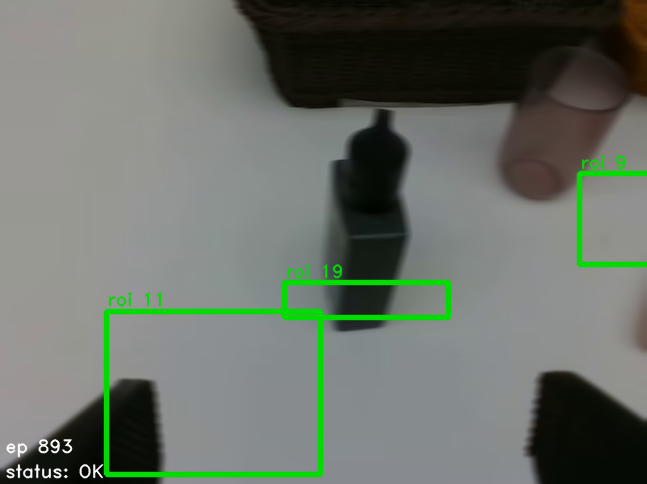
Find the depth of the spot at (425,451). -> The depth is 0.366 meters.
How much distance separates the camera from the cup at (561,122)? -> I'd say 0.425 meters.
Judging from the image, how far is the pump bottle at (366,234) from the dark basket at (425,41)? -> Straight line: 0.220 meters.
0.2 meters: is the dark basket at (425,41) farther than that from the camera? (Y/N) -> Y
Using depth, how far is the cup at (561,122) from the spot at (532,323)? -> approx 0.139 meters
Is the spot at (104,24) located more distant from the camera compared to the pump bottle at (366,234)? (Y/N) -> Y
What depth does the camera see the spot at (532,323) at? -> Its depth is about 0.424 meters.
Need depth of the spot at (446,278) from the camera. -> Somewhere near 0.443 meters.
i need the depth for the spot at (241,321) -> It's roughly 0.413 meters from the lens.
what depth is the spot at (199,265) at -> It's about 0.439 meters away.
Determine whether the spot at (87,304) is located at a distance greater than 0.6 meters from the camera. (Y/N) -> N
